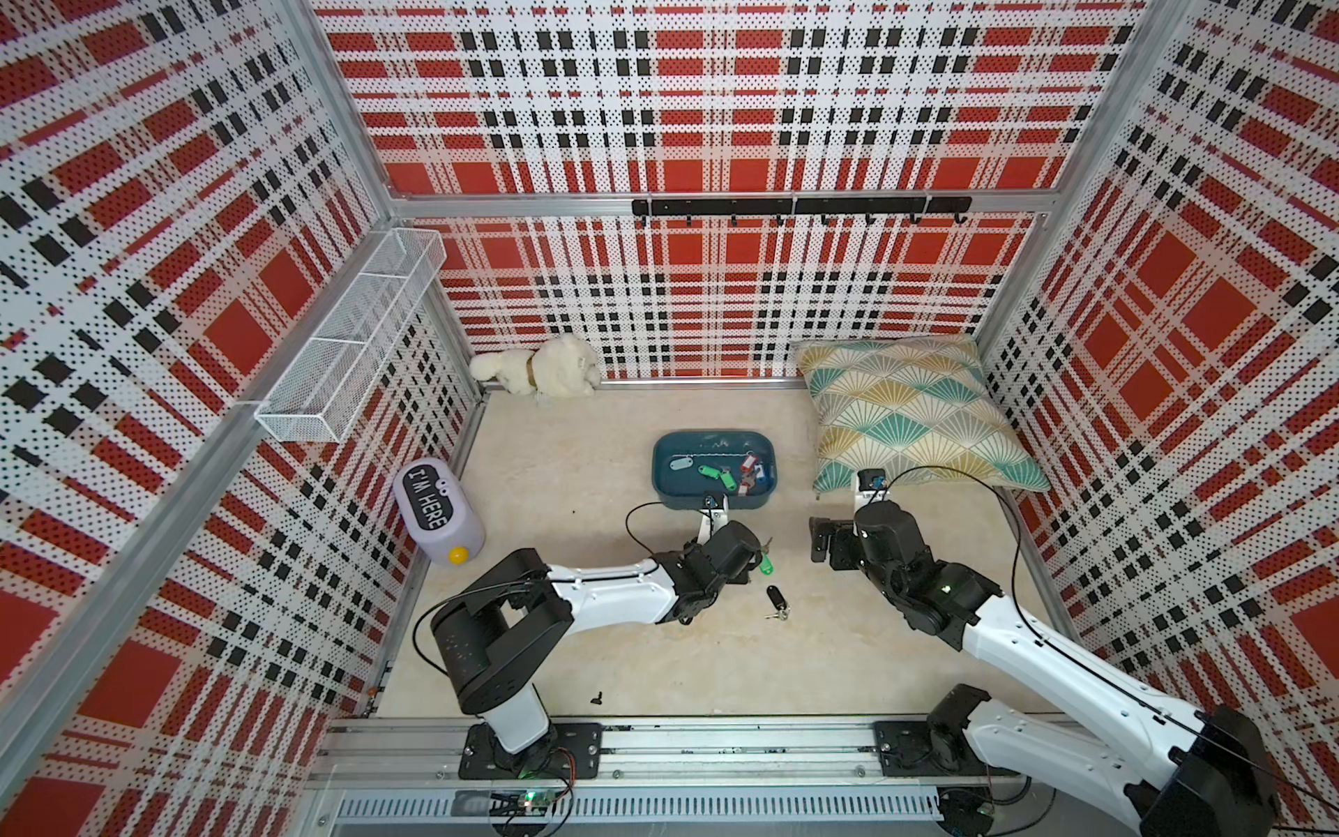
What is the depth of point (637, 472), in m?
1.083
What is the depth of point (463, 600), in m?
0.482
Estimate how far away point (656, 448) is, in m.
1.034
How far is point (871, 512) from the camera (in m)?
0.631
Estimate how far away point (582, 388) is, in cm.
116.5
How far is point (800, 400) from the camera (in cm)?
122.8
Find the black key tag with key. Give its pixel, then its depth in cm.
(776, 598), 90.2 cm
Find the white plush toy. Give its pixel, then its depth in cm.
(563, 367), 112.9 cm
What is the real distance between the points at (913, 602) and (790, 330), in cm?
75.4
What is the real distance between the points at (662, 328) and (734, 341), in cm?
17.8
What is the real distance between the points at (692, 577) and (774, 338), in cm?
70.9
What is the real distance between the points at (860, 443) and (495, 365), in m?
0.811
